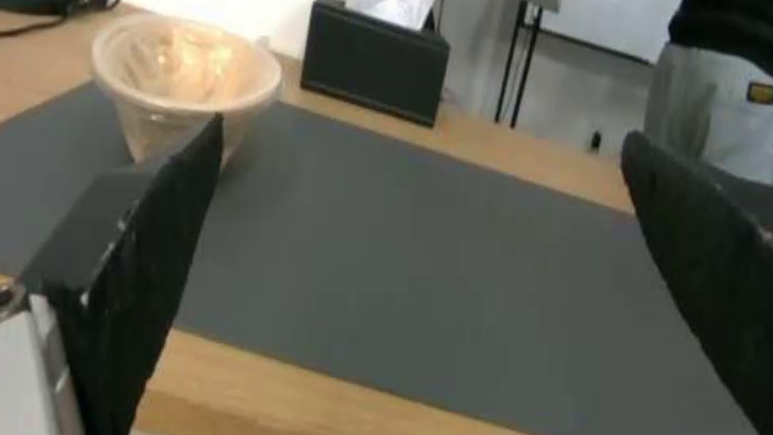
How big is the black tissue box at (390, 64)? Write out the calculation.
Actual size ≈ 19.0 cm
Edges: (307, 39), (442, 80)
Apparent size = √((442 − 307)² + (80 − 39)²) = 141 px
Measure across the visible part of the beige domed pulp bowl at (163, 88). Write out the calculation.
Actual size ≈ 12.3 cm
Edges: (99, 85), (278, 94)
Apparent size = √((278 − 99)² + (94 − 85)²) = 179 px
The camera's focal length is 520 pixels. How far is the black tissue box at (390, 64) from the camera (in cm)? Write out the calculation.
Distance = focal length × actual size ÷ apparent size = 520 × 19.0 ÷ 141 = 70.1 cm
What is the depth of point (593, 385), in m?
0.336
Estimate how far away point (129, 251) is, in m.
0.086
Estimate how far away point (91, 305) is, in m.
0.075
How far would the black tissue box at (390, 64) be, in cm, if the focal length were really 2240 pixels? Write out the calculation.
Distance = focal length × actual size ÷ apparent size = 2240 × 19.0 ÷ 141 = 301.8 cm
